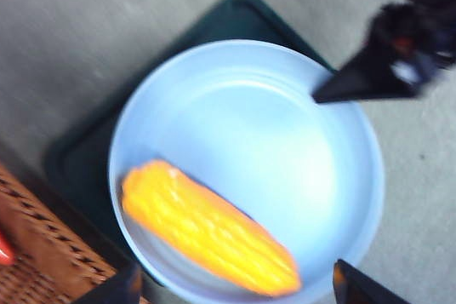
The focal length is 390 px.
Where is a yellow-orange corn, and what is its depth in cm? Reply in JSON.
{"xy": [208, 227], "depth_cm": 28.0}
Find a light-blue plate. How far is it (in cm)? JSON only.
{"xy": [300, 145], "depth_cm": 34.3}
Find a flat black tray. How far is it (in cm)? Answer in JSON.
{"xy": [71, 163], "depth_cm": 33.1}
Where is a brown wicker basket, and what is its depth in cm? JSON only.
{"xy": [32, 240], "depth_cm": 28.1}
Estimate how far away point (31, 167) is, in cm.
32.7
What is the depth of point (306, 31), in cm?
41.0
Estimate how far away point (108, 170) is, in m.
0.335
